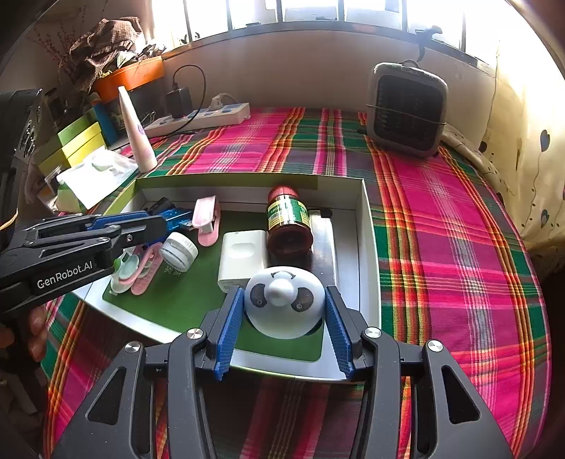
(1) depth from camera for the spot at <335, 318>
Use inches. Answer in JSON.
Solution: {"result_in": 3.6}
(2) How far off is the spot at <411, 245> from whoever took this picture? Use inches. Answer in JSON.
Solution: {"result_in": 6.4}
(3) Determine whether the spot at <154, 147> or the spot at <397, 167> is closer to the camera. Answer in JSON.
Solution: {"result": "spot at <397, 167>"}
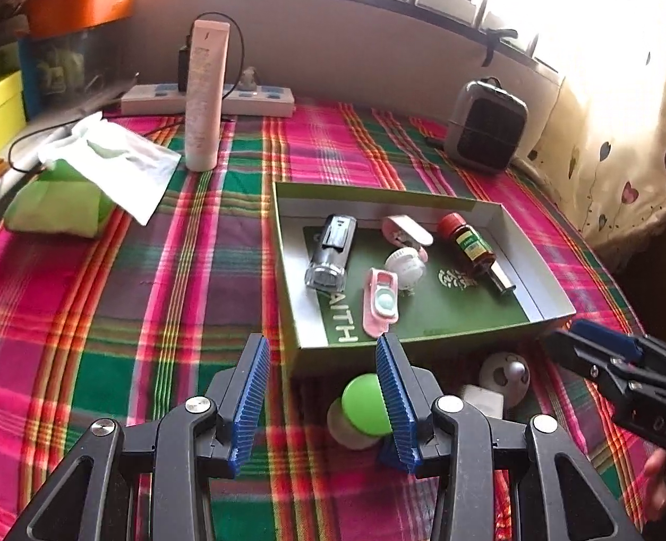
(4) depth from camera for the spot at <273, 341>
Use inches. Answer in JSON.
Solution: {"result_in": 7.6}
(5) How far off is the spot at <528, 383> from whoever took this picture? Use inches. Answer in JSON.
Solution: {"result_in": 7.5}
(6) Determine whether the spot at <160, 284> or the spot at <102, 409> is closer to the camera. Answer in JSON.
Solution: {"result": "spot at <102, 409>"}
